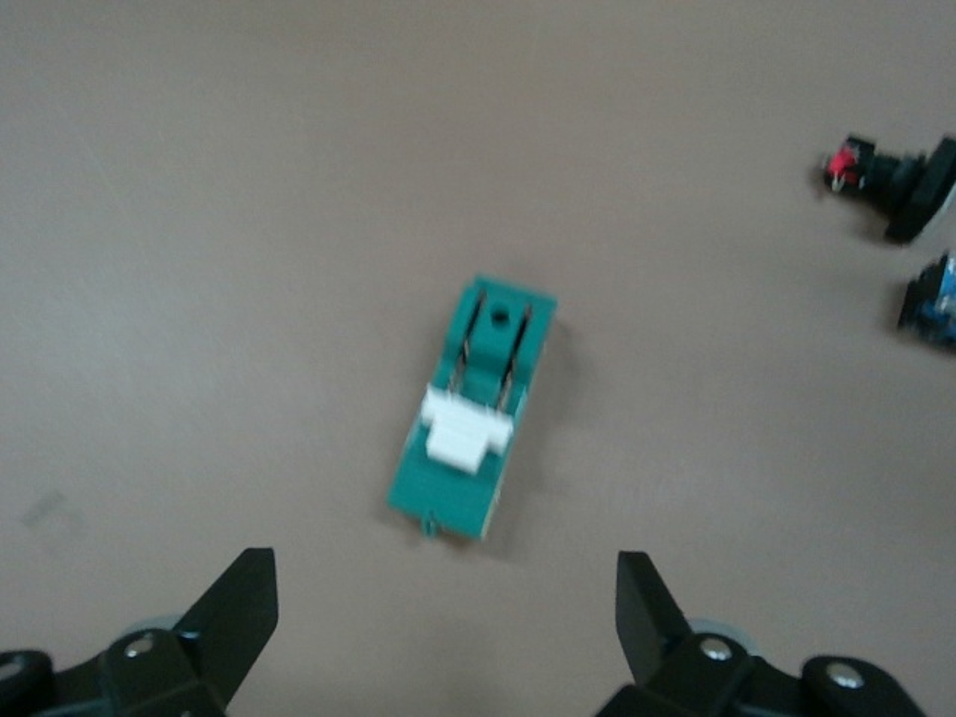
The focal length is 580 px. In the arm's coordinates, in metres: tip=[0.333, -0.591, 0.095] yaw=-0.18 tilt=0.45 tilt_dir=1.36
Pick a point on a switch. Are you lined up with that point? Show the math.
Switch: at (477, 408)
Spot straight below the gripper: (458, 584)
Gap right in the picture ≈ 0.010 m
Gap up in the picture ≈ 0.070 m
Picture right, in the arm's axes = (cos(yaw), sin(yaw)) = (cos(-0.18), sin(-0.18)) = (0.984, -0.179)
Picture up, in the arm's axes = (-sin(yaw), cos(yaw)) = (0.179, 0.984)
Move = gap right × picture right + gap up × picture up = 0.010 × (0.984, -0.179) + 0.070 × (0.179, 0.984) = (0.022, 0.067) m
Target = tip + move = (0.333, -0.591) + (0.022, 0.067) = (0.355, -0.524) m
Distance to move = √(0.022² + 0.067²) = 0.071 m
Lined up (within 0.02 m)? 0.071 ≥ 0.02, so no
